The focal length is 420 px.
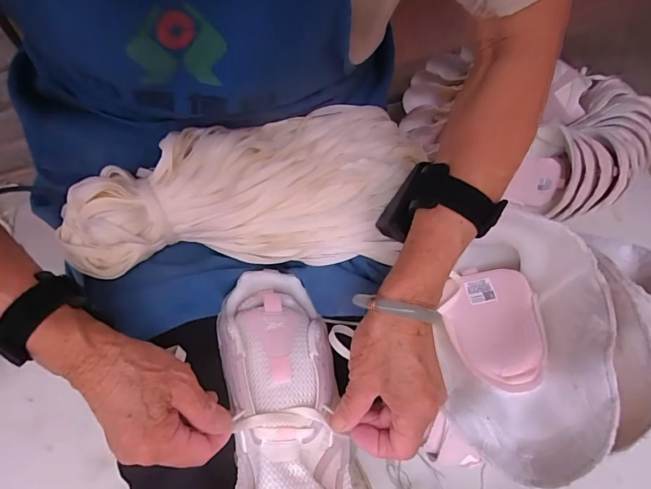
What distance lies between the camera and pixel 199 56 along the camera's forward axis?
0.985 ft

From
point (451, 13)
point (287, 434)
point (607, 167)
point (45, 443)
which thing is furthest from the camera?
point (451, 13)

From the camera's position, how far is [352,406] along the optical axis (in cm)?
30.1

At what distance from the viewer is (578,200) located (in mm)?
730

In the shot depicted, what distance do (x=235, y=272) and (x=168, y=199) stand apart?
10.2 cm

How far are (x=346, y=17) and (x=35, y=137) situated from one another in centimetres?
30.2

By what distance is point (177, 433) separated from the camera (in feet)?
0.910

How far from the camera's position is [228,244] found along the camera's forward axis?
1.254 feet

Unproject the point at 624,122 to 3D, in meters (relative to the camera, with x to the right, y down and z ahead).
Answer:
(0.540, -0.220, 0.750)

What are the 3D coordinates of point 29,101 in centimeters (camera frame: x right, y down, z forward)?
(-27.8, -13.4, 39.0)

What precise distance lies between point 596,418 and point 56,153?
1.569ft

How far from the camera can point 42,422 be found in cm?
63.6

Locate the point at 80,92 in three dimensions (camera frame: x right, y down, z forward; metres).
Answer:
(-0.206, -0.129, 0.351)

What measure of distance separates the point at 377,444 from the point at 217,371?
151mm

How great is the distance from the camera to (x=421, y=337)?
0.287 meters

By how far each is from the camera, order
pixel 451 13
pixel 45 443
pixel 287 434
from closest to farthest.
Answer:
pixel 287 434, pixel 45 443, pixel 451 13

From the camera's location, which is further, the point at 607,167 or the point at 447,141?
the point at 607,167

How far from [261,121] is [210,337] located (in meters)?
0.202

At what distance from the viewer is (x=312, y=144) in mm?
379

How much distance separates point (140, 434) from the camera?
0.870 feet

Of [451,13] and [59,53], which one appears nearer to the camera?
[59,53]

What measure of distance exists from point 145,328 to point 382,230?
0.214 m

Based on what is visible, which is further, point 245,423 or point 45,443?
point 45,443
